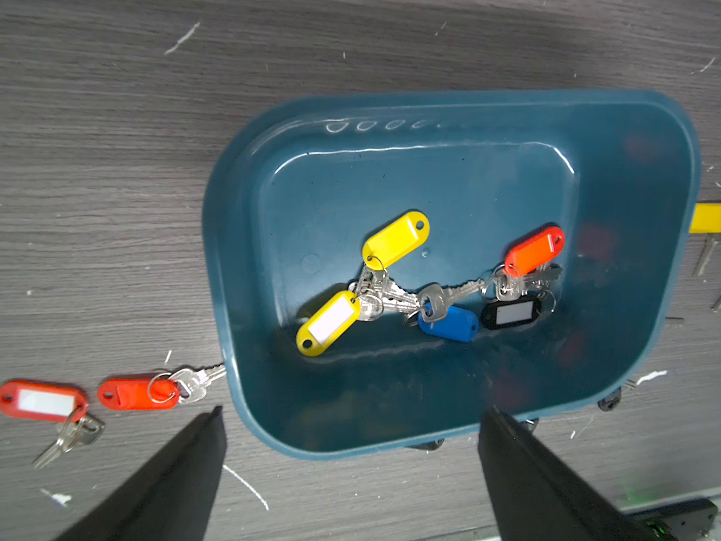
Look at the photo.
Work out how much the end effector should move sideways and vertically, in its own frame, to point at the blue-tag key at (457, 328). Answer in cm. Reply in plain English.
Go 8.1 centimeters right and 5.1 centimeters down.
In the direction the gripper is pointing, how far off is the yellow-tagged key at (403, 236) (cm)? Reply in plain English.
About 11.9 centimeters.
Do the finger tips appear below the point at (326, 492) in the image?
No.
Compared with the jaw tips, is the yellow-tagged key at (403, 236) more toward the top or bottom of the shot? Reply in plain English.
The yellow-tagged key at (403, 236) is closer to the top edge than the jaw tips.
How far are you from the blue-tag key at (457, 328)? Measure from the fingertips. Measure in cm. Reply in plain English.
14.8 centimeters, roughly.
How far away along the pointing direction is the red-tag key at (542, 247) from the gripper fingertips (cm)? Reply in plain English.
Still 13.4 centimeters.
